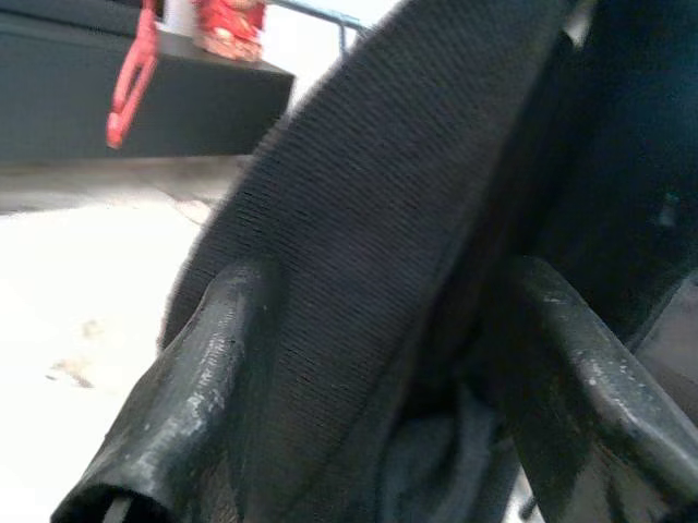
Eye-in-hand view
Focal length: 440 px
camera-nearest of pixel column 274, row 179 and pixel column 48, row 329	pixel column 274, row 179
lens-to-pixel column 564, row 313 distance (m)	0.07
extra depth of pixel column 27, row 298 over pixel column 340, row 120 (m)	0.87
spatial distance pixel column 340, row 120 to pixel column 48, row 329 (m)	1.06
